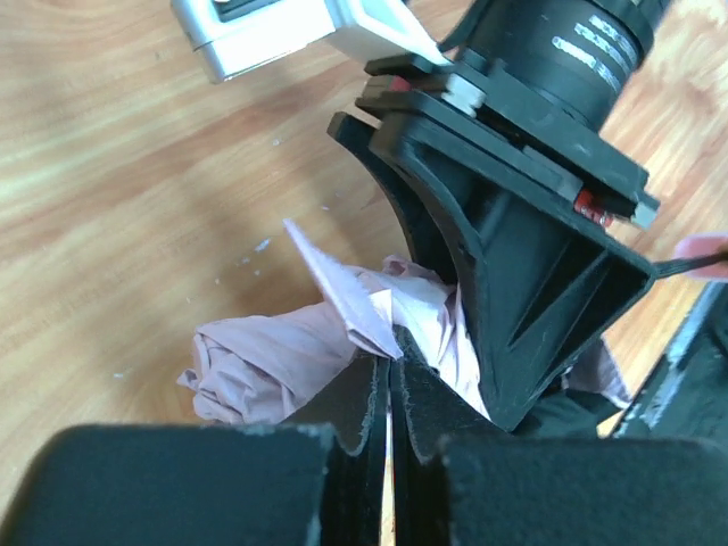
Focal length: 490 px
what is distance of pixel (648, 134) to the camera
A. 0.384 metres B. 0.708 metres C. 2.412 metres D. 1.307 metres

A

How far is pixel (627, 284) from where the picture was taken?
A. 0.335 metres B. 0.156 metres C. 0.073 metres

B

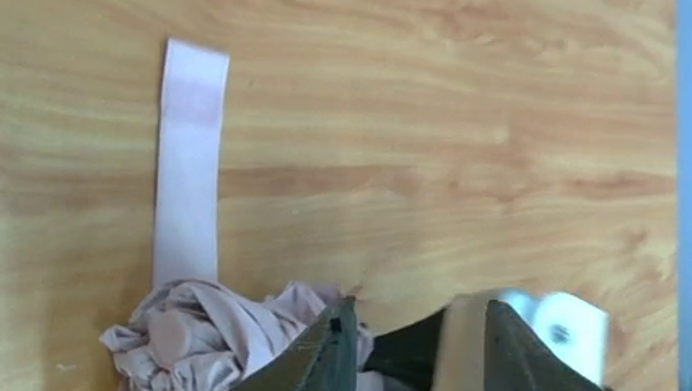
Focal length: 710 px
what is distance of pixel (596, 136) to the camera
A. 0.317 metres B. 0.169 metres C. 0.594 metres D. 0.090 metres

C

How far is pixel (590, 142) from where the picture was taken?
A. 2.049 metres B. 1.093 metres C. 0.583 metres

C

